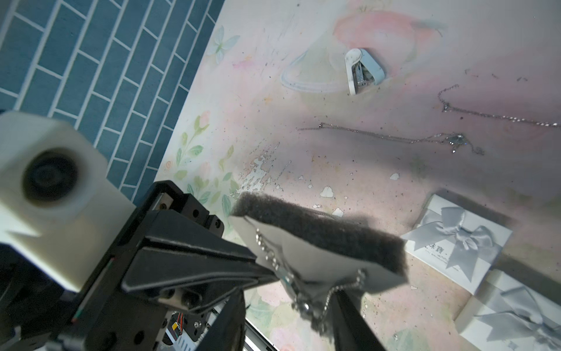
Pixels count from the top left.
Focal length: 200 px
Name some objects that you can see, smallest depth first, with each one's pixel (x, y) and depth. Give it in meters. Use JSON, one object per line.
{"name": "white gift box", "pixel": [462, 245], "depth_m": 0.218}
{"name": "small stapler", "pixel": [362, 70], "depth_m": 0.324}

